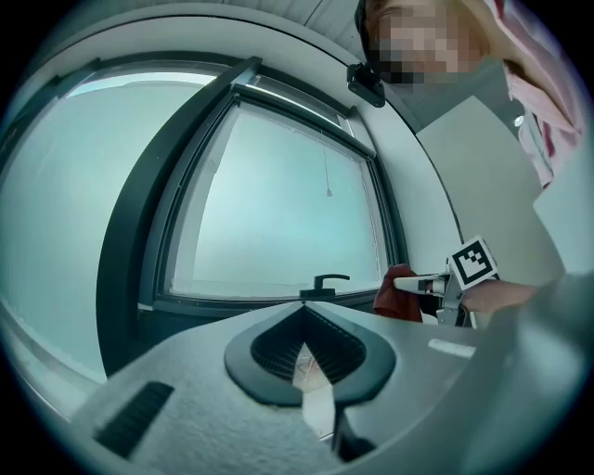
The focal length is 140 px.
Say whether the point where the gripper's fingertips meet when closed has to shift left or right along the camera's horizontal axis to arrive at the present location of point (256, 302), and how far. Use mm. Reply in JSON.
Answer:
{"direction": "left", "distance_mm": 103}

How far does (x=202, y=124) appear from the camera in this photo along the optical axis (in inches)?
11.72

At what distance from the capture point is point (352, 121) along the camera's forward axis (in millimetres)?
949

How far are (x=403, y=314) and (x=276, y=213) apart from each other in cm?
41.6

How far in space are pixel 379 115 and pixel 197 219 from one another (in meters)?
1.267

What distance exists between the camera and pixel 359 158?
0.735 m

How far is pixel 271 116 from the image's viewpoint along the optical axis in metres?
0.515

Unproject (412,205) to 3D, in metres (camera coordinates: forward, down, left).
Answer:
(0.578, -0.152, -0.557)

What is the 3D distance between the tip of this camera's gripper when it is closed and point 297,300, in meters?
0.267

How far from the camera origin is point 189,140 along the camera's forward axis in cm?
27.2

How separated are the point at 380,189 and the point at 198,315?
0.862 metres

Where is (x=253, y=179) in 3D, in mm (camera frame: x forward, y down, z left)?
(425, -185, 149)

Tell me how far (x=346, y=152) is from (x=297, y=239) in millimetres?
619

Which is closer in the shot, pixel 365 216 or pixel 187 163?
pixel 187 163

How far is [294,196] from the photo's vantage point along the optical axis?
0.484 meters

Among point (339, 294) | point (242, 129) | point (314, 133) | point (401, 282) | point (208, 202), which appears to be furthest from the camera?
point (314, 133)

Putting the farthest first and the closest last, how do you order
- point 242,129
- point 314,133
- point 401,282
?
point 314,133, point 242,129, point 401,282

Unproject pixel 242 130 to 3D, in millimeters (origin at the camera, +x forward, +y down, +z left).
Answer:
(455, -420, 226)

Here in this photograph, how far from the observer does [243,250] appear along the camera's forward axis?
357 mm

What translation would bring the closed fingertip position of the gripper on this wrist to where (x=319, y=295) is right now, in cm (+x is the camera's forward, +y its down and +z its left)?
(27.1, 11.6, -4.9)

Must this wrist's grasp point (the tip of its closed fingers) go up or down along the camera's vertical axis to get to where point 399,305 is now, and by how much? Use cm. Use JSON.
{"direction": "down", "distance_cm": 8.6}

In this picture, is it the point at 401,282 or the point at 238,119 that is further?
the point at 238,119

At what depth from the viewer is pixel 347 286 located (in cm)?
48.8

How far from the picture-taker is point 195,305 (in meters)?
0.220

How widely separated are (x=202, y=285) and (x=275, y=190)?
35.1cm

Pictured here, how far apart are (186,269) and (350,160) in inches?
35.78

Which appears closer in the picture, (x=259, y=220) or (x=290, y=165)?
(x=259, y=220)
